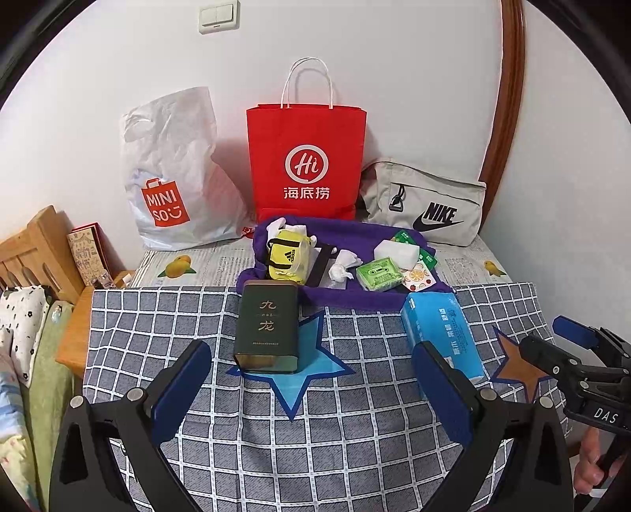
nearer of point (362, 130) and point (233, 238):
Point (362, 130).
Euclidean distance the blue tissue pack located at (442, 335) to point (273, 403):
24.4 cm.
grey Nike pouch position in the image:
(426, 205)
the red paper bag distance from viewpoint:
44.2 cm.
